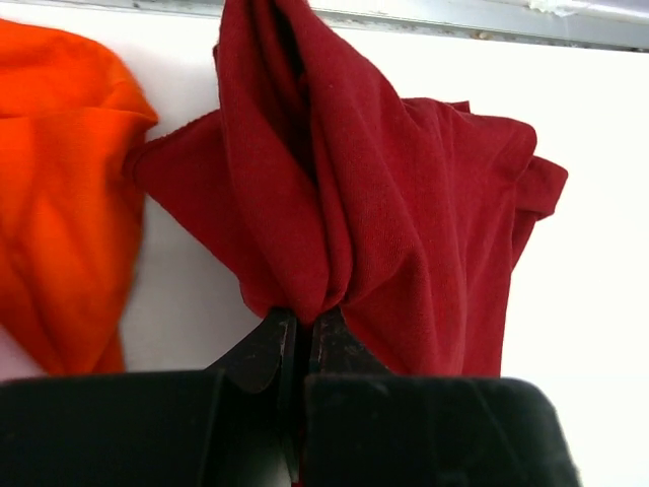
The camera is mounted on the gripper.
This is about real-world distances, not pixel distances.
Euclidean the spot at pixel (160,184)–the spot at pixel (81,267) - 0.051 metres
Euclidean distance the spot at pixel (626,139) to the spot at pixel (335,168) - 0.347 metres
depth at the spot at pixel (81,267) - 0.155 metres
which nearer the spot at pixel (626,139) or the spot at pixel (335,168) - The spot at pixel (335,168)
the spot at pixel (160,184) range from camera - 0.140 metres
